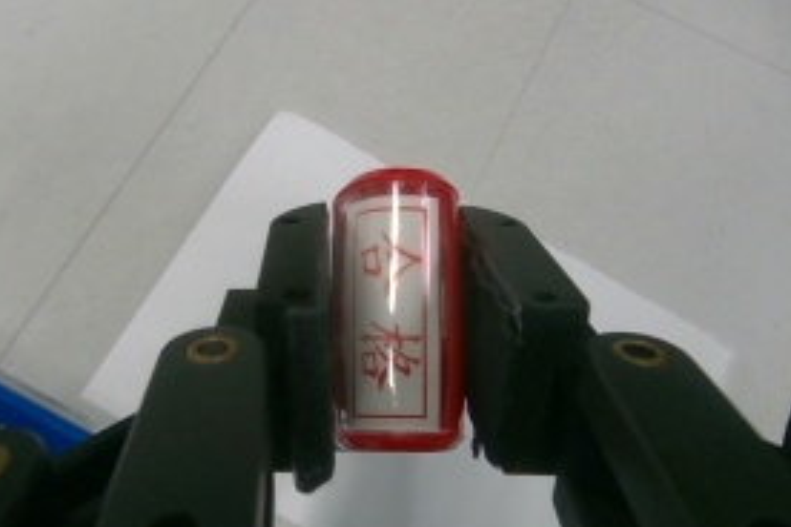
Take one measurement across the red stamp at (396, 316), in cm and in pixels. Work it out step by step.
Actual size ≈ 4.7 cm
Opposite edges: (396, 167), (396, 451)
Size in the image = 451 - 167 = 284 px
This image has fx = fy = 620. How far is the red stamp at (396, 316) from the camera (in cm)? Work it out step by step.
Distance = focal length × actual size / size in the image = 620 × 4.7 / 284 = 10.3 cm
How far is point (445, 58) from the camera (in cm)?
20.1
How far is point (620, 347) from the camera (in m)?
0.080
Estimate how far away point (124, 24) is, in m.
0.196
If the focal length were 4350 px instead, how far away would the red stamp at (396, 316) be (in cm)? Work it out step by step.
Distance = focal length × actual size / size in the image = 4350 × 4.7 / 284 = 72.0 cm
